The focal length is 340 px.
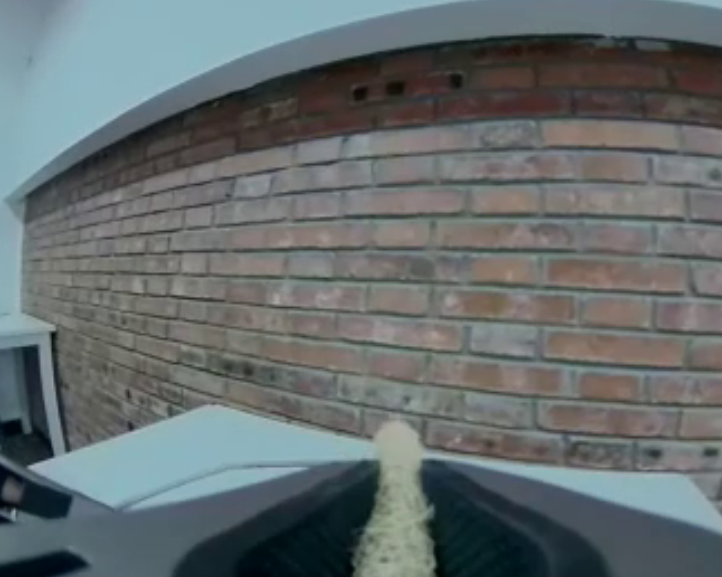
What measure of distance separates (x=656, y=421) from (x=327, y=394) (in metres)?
0.588

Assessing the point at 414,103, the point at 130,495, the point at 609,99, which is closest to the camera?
the point at 130,495

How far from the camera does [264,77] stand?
660mm

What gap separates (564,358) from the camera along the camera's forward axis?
0.468 m

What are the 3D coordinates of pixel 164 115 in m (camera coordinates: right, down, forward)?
(-0.542, -0.465, 0.812)

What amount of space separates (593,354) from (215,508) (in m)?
0.549

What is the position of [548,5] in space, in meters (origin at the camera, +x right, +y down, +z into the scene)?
(0.268, -0.430, 0.371)

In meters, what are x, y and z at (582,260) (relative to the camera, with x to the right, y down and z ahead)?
(0.343, -0.045, 0.459)

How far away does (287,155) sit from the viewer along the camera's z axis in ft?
2.297

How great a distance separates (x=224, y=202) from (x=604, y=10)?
2.737ft

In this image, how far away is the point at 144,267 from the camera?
922 millimetres

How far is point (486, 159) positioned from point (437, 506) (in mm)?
551

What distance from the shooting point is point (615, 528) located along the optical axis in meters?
0.053

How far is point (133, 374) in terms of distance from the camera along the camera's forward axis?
955mm

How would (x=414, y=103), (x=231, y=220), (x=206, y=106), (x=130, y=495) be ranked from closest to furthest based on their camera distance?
(x=130, y=495), (x=414, y=103), (x=231, y=220), (x=206, y=106)

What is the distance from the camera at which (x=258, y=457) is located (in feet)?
1.459

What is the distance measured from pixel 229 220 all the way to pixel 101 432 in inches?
40.28

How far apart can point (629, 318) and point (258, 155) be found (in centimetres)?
79.8

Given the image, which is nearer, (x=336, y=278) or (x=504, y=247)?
(x=504, y=247)

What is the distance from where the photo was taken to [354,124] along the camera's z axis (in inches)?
24.91

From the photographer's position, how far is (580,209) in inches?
18.12

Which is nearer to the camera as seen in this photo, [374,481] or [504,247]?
[374,481]

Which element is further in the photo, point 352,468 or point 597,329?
point 597,329
